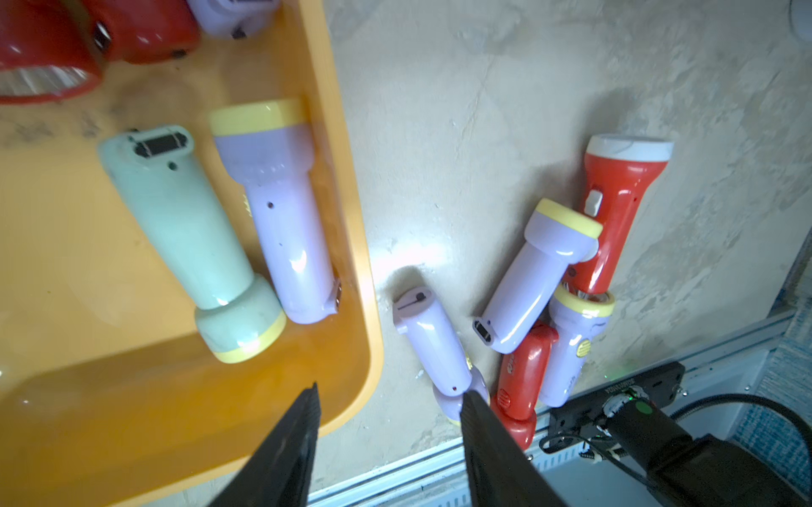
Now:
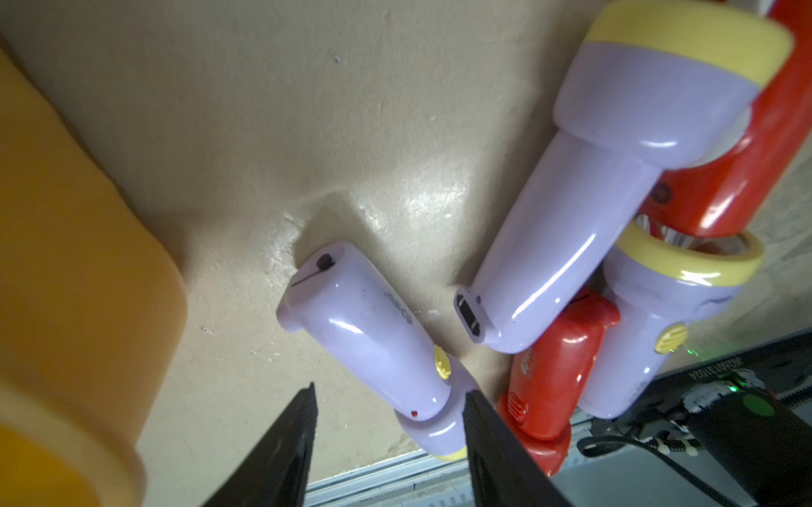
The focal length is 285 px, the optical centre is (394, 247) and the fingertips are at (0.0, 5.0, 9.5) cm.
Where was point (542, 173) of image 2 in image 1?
[519, 259]
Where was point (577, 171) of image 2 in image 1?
[534, 260]
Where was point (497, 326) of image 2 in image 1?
[499, 336]
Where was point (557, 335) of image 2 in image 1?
[527, 346]
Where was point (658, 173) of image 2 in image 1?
[566, 265]
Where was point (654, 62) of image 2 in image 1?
[559, 225]
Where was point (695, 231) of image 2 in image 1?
[587, 290]
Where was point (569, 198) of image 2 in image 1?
[531, 272]
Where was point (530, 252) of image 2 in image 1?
[515, 297]
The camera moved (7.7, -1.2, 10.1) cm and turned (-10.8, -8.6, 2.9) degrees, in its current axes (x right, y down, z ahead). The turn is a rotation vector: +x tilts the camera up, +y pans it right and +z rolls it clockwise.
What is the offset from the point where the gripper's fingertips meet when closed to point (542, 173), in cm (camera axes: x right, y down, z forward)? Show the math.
Same point in image 1: (519, 259)
Lens distortion: small
Corrected for the turn = (519, 259) rotated by (10.8, 8.6, -2.9) degrees = (575, 195)
Parallax in x = 575 - 542 = 33 px
Pixels from centre = 575 - 394 = 181 px
Depth = (focal length · move right - pixels from centre · move ahead) / parallax = (285 · 7.7 - 181 · 10.1) / 33 = (2194.5 - 1828.1) / 33 = 366.4 / 33 = 11.1 cm
Right of the camera ≈ 5.8 cm
Down from the camera ≈ -2.6 cm
Offset = (right, down, depth) - fingertips = (5.8, -2.6, 11.1) - (0.0, 5.0, 9.5) = (5.8, -7.6, 1.6) cm
Between the fingers? no
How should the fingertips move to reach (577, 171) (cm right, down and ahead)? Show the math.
Same point in image 1: (534, 260)
Lens distortion: small, but non-square pixels can throw off triangulation
Depth by eye ≈ 9.8 cm
Right of the camera ≈ 6.3 cm
Down from the camera ≈ -2.4 cm
Offset = (right, down, depth) - fingertips = (6.3, -2.4, 9.8) - (0.0, 5.0, 9.5) = (6.3, -7.4, 0.3) cm
Between the fingers? no
